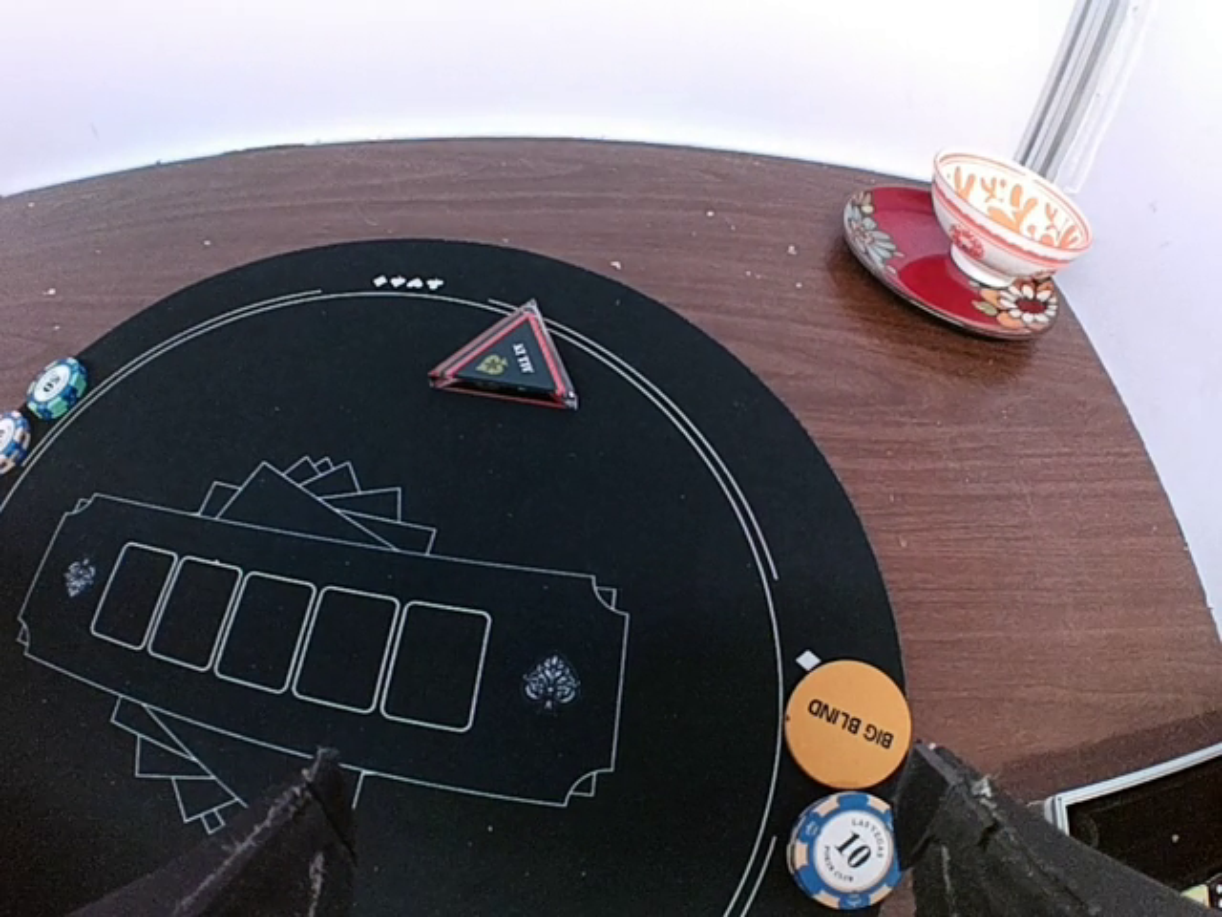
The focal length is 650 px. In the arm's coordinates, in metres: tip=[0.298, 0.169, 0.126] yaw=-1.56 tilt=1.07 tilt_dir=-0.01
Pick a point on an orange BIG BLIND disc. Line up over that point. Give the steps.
Orange BIG BLIND disc: pixel (846, 715)
Where the gripper would land: (616, 840)
Error right in the picture: about 0.082 m
Error up in the picture: about 0.040 m
Picture right, in the arm's axes = (cos(yaw), sin(yaw)) = (cos(-1.56), sin(-1.56)) = (0.011, -1.000)
Picture up, in the arm's axes = (-sin(yaw), cos(yaw)) = (1.000, 0.011)
Move = error right * picture right + error up * picture up = 0.082 * (0.011, -1.000) + 0.040 * (1.000, 0.011) = (0.041, -0.082) m
Goal = tip + move = (0.298, 0.169) + (0.041, -0.082) = (0.339, 0.087) m
Length of the move = sqrt(0.041^2 + (-0.082)^2) = 0.092 m
Lined up to begin with (within 0.02 m)? 0.092 >= 0.02, so no
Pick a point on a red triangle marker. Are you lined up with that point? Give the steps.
Red triangle marker: pixel (516, 363)
Where the gripper would land: (616, 840)
Error right in the picture: about -0.046 m
Error up in the picture: about 0.201 m
Picture right, in the arm's axes = (cos(yaw), sin(yaw)) = (cos(-1.56), sin(-1.56)) = (0.011, -1.000)
Picture up, in the arm's axes = (-sin(yaw), cos(yaw)) = (1.000, 0.011)
Move = error right * picture right + error up * picture up = -0.046 * (0.011, -1.000) + 0.201 * (1.000, 0.011) = (0.200, 0.048) m
Goal = tip + move = (0.298, 0.169) + (0.200, 0.048) = (0.498, 0.217) m
Length of the move = sqrt(0.200^2 + 0.048^2) = 0.206 m
Lined up (within 0.02 m)? 0.206 >= 0.02, so no
